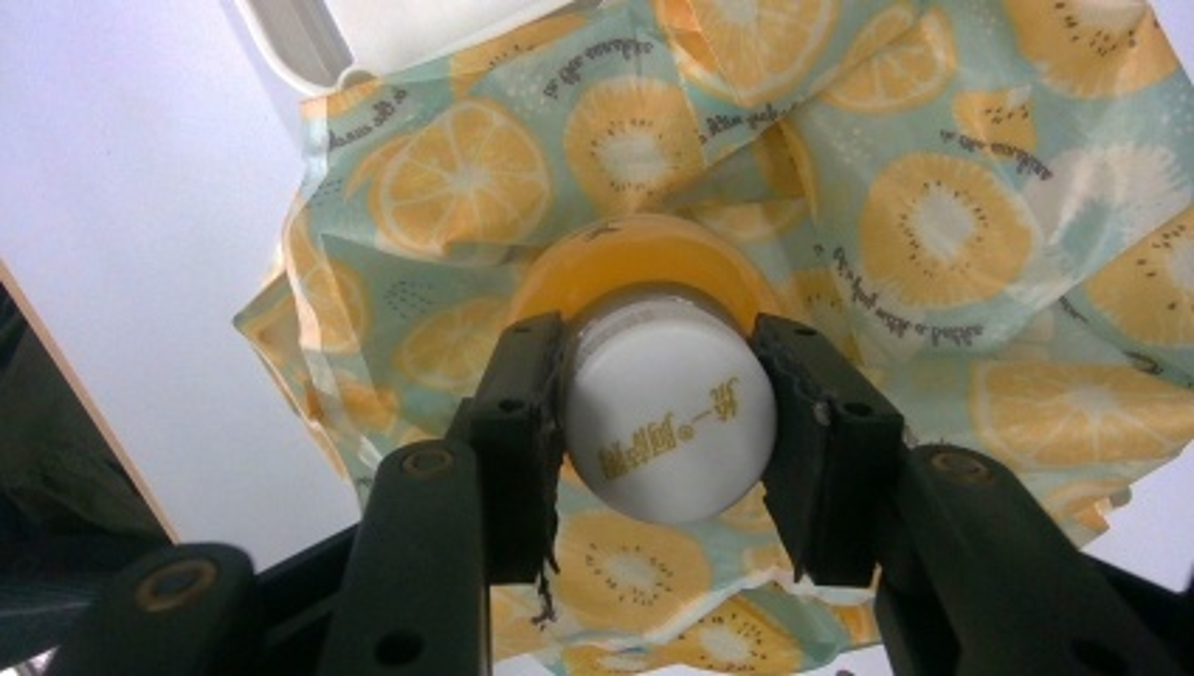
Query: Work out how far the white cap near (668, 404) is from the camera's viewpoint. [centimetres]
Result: 8.6 centimetres.
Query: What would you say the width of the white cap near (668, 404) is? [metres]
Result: 0.029 metres.
